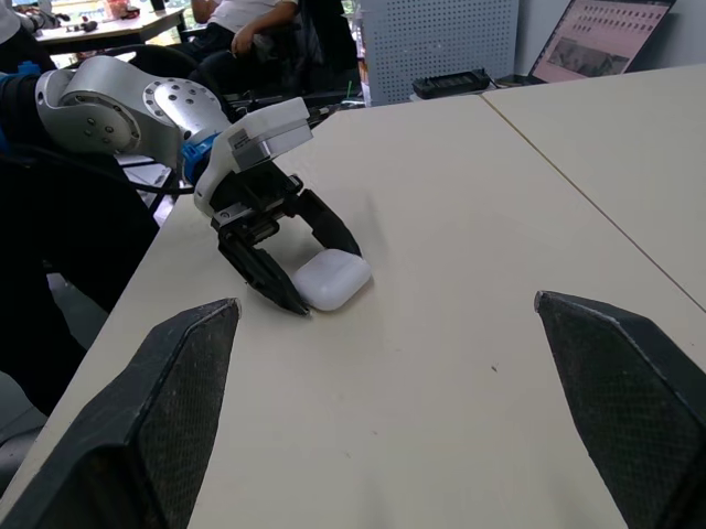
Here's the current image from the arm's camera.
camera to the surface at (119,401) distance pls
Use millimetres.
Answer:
roughly 61 millimetres
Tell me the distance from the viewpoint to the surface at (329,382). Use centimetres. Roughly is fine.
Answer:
roughly 24 centimetres
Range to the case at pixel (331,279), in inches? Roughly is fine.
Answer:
roughly 11 inches
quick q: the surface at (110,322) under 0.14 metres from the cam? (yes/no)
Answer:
no
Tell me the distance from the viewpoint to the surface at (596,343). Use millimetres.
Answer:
roughly 80 millimetres
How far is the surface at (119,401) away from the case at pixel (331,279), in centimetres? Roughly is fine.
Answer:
roughly 23 centimetres
